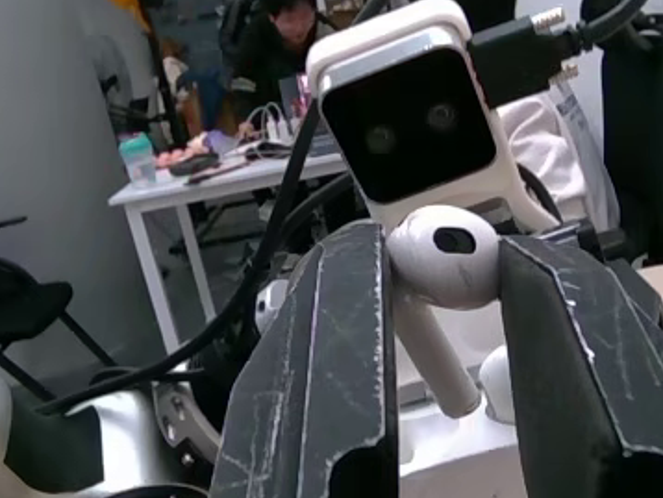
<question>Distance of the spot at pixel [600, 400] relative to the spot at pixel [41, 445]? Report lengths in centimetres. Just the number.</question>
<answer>26.9</answer>
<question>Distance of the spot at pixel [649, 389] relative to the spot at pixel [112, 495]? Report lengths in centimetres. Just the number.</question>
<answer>26.8</answer>
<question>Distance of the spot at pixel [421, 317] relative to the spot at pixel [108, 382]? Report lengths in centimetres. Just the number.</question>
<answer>23.5</answer>
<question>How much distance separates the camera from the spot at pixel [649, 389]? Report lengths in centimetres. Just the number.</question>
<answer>6.3</answer>
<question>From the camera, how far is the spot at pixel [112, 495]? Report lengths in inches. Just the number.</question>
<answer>11.5</answer>
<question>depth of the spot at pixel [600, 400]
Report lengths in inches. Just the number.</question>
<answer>2.5</answer>
